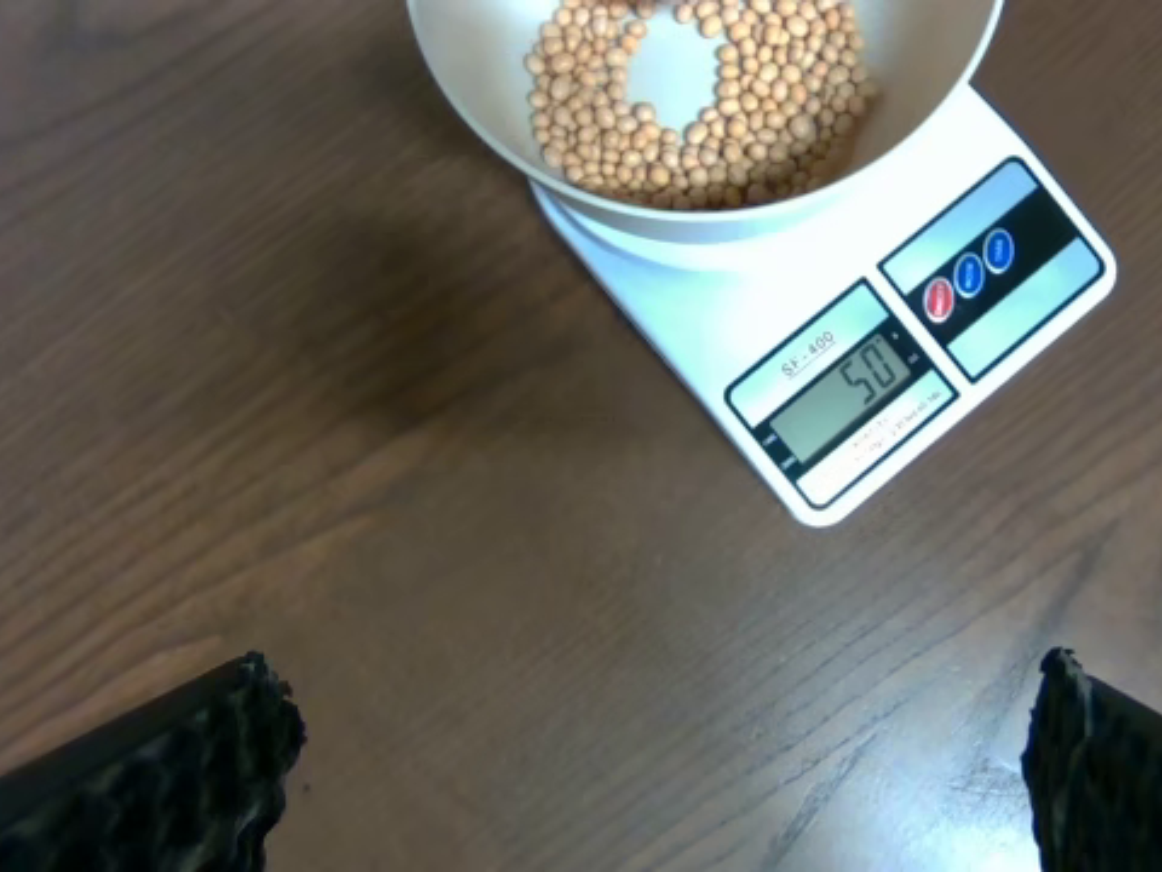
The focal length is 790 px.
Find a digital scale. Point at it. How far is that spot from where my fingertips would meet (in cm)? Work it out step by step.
Where the fingertips would meet: at (659, 714), depth ~ 9.5 cm
Digital scale: at (841, 328), depth ~ 28.6 cm
Forward = object depth - fingertip depth = 28.6 - 9.5 = 19.1 cm
Right of the fingertips ~ 6.4 cm
Down from the fingertips ~ -7.3 cm
Distance = sqrt(forward**2 + right**2 + down**2) = sqrt(19.1**2 + 6.4**2 + (-7.3)**2) = 21.4 cm
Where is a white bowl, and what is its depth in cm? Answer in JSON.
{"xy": [475, 64], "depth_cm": 24.4}
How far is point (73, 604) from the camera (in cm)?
30.0
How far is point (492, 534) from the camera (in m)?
0.30
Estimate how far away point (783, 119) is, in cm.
27.2
